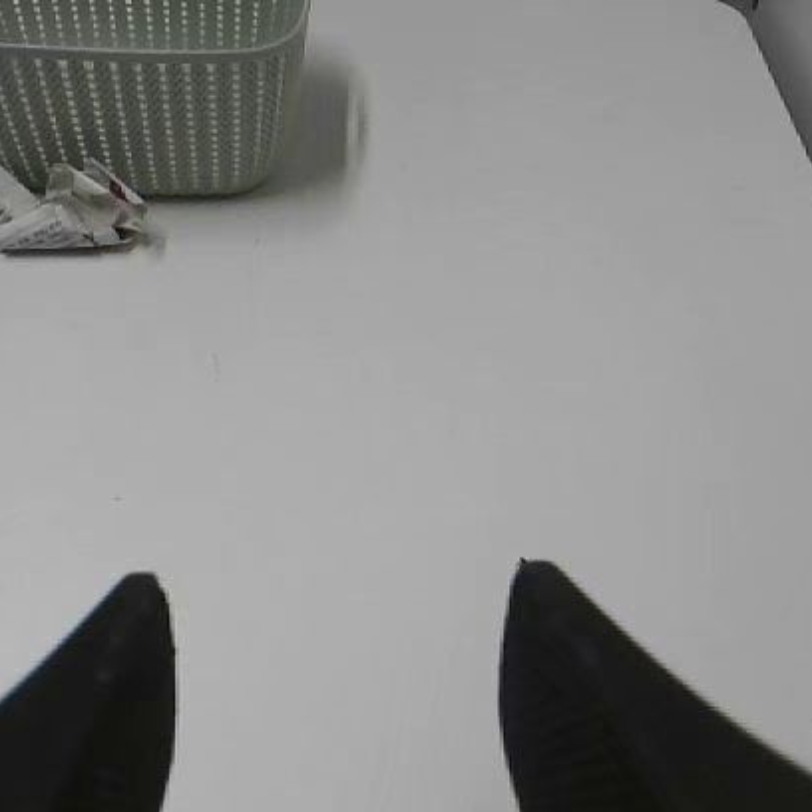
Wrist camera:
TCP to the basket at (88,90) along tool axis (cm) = 39.2
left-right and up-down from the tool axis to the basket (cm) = 11.2 left, 3.2 up
